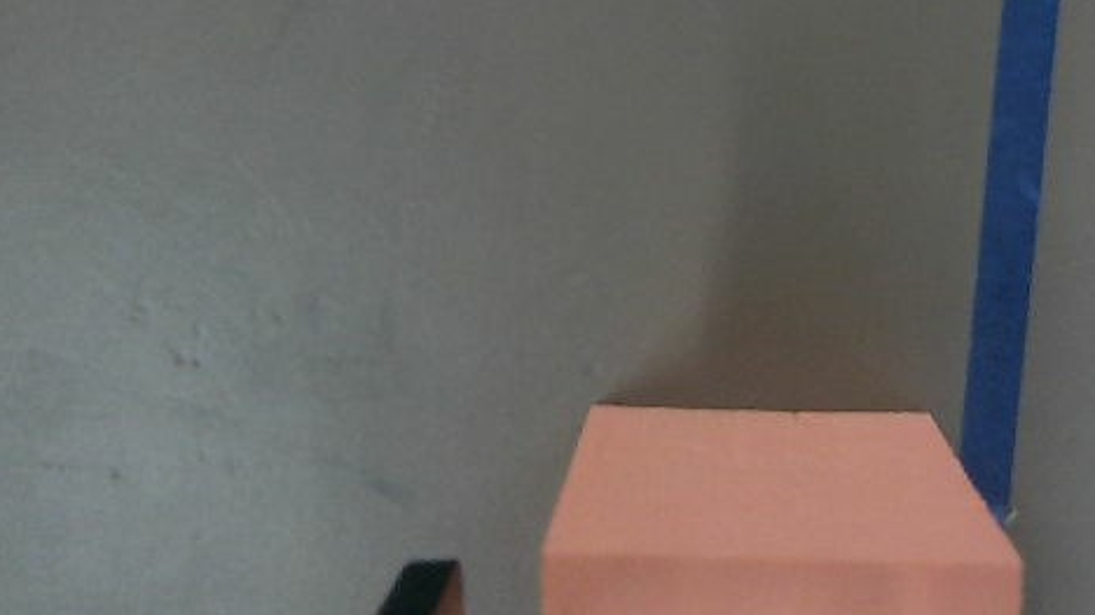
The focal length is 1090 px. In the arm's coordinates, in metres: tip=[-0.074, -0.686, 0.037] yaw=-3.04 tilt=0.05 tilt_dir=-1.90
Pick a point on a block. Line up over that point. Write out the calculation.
Block: pixel (766, 576)
Where the gripper would land: (787, 579)
Offset right in the image ≈ -0.005 m
Offset up in the image ≈ 0.011 m
Image right, in the arm's axes = (cos(yaw), sin(yaw)) = (cos(-3.04), sin(-3.04)) = (-0.995, -0.101)
Image up, in the arm's axes = (-sin(yaw), cos(yaw)) = (0.101, -0.995)
Move = offset right · image right + offset up · image up = -0.005 · (-0.995, -0.101) + 0.011 · (0.101, -0.995) = (0.006, -0.010) m
New position = tip + move = (-0.074, -0.686) + (0.006, -0.010) = (-0.068, -0.696) m
Length of the move = √(0.006² + (-0.010)²) = 0.012 m
Lined up before moving (within 0.02 m)? 0.012 < 0.02, so yes
